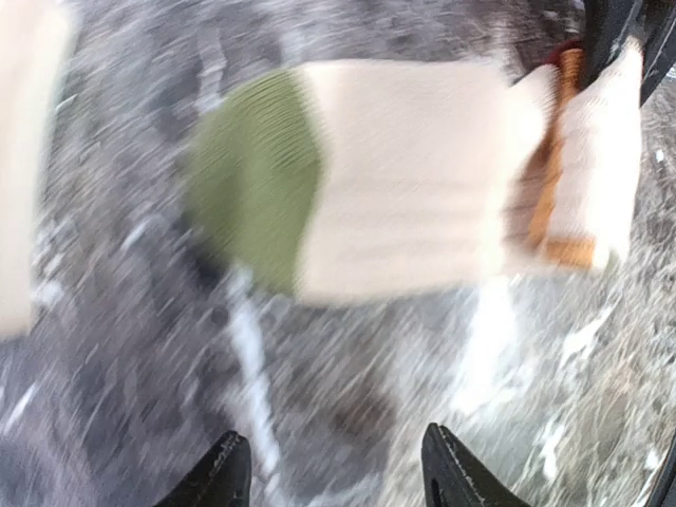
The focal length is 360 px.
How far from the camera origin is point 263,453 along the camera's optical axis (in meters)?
0.123

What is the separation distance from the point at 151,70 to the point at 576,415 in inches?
8.93

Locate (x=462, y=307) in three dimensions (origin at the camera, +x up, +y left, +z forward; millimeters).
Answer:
(-18, -45, 118)

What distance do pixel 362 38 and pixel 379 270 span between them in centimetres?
8.8

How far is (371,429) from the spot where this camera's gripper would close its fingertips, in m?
0.031

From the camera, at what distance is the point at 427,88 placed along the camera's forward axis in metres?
0.119

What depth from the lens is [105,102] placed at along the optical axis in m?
0.130

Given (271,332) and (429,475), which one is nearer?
(429,475)

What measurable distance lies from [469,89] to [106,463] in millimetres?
223

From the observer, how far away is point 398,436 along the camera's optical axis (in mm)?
119

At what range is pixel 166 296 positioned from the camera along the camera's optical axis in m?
0.126

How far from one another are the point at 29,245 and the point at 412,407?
0.175 metres

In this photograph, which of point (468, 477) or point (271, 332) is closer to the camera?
point (468, 477)

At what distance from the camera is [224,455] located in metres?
0.075

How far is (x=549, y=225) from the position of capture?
93mm

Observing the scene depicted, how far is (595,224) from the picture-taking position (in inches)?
3.27

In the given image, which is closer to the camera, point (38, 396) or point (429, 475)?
point (429, 475)

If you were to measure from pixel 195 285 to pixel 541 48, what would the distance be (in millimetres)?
167

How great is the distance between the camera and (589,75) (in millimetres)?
88

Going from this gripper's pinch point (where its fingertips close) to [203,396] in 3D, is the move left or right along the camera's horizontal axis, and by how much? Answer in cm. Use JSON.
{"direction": "left", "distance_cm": 5.0}

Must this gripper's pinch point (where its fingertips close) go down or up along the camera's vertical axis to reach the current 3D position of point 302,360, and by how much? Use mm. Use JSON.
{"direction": "up", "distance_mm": 18}

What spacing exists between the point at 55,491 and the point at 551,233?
0.262 m

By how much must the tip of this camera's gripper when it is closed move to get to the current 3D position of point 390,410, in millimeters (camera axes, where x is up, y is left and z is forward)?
(-1, -19, 27)

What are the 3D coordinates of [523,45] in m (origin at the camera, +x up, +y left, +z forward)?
(0.085, -0.079, 0.116)

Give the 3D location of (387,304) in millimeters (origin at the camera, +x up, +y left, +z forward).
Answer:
(-17, -19, 120)
